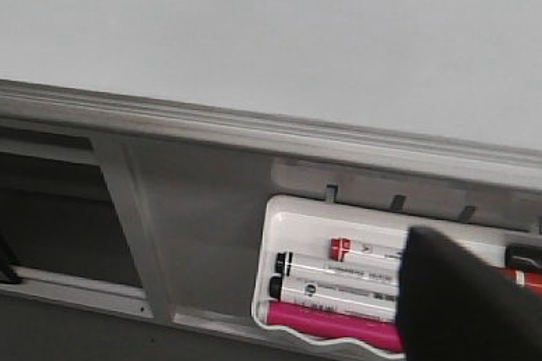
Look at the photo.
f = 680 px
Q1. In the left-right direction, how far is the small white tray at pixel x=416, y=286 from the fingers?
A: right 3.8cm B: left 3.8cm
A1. A: right 3.8cm

